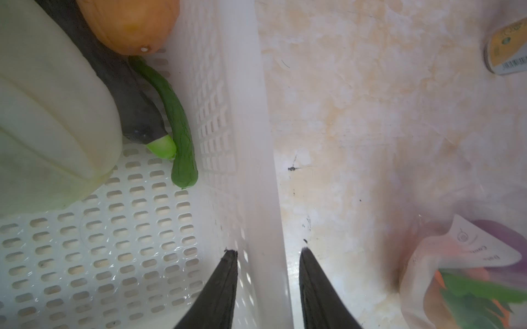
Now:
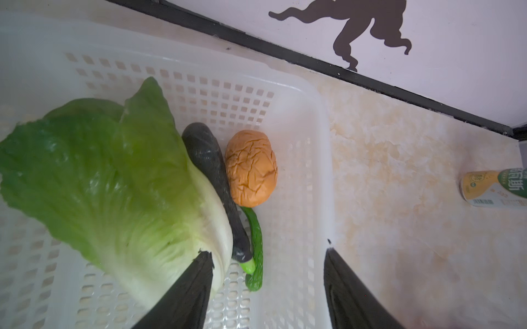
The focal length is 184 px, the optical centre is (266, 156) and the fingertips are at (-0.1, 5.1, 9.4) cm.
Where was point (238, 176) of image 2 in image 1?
out of view
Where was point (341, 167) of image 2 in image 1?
[314, 24]
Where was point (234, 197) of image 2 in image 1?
[92, 28]
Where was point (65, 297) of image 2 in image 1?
out of view
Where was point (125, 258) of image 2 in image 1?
out of view
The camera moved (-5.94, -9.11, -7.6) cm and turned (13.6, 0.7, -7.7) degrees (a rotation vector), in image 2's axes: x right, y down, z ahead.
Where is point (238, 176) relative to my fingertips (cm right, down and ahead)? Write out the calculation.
Match in image 1: out of view, so can't triangulate
Depth ≈ 18.7 cm
Right of the camera = (x - centre x) × depth / focal length = (238 - 266) × 18.7 / 184 = -2.8 cm
Down from the camera = (y - centre y) × depth / focal length = (176 - 156) × 18.7 / 184 = 2.0 cm
Offset = (right, down, depth) - fingertips = (-2.8, 2.0, 18.7) - (-0.1, 5.1, 9.4) = (-2.7, -3.1, 9.3) cm
Would closing now pinch that exact spot? no
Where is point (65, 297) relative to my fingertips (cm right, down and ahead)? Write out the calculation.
Match in image 1: out of view, so can't triangulate
Depth ≈ 16.8 cm
Right of the camera ≈ -18.4 cm
Down from the camera ≈ 12.1 cm
Offset = (right, down, depth) - fingertips = (-18.4, 12.1, 16.8) - (-0.1, 5.1, 9.4) = (-18.3, 7.0, 7.4) cm
Would closing now pinch that exact spot? no
